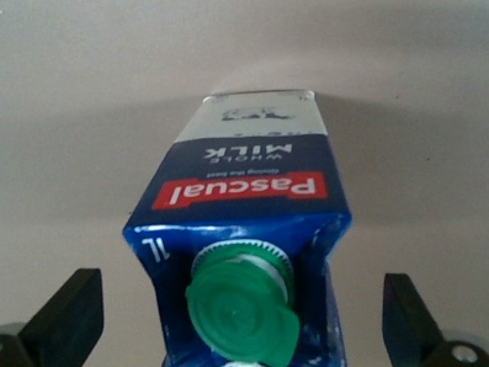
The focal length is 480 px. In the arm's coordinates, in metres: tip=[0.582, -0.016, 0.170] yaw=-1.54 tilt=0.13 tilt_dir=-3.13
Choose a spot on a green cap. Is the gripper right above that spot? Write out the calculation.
Green cap: at (240, 310)
Spot straight below the gripper: (243, 299)
Offset right in the image ≈ 0.001 m
Offset up in the image ≈ 0.015 m, ignoring height (the point only appears below the landing spot because of the viewpoint)
Image right, in the arm's axes = (cos(yaw), sin(yaw)) = (cos(-1.54), sin(-1.54)) = (0.031, -1.000)
Image up, in the arm's axes = (-sin(yaw), cos(yaw)) = (1.000, 0.031)
Move = offset right × image right + offset up × image up = 0.001 × (0.031, -1.000) + 0.015 × (1.000, 0.031) = (0.015, -0.001) m
New position = tip + move = (0.582, -0.016) + (0.015, -0.001) = (0.597, -0.017) m
Length of the move = √(0.015² + (-0.001)²) = 0.015 m
Lined up (within 0.02 m)? 0.015 < 0.02, so yes
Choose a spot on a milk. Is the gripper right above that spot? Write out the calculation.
Milk: at (245, 224)
Spot straight below the gripper: (243, 299)
Offset right in the image ≈ 0.002 m
Offset up in the image ≈ 0.035 m
Image right, in the arm's axes = (cos(yaw), sin(yaw)) = (cos(-1.54), sin(-1.54)) = (0.031, -1.000)
Image up, in the arm's axes = (-sin(yaw), cos(yaw)) = (1.000, 0.031)
Move = offset right × image right + offset up × image up = 0.002 × (0.031, -1.000) + 0.035 × (1.000, 0.031) = (0.035, -0.001) m
New position = tip + move = (0.582, -0.016) + (0.035, -0.001) = (0.617, -0.017) m
Length of the move = √(0.035² + (-0.001)²) = 0.035 m
Lined up (within 0.02 m)? 0.035 ≥ 0.02, so no
